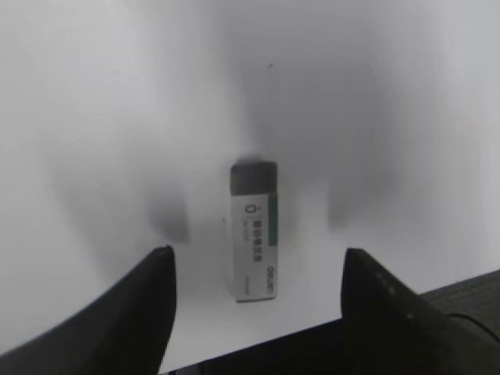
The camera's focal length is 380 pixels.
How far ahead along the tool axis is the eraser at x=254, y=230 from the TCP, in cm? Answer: 1.6 cm
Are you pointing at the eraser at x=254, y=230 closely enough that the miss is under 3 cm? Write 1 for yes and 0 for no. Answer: 1
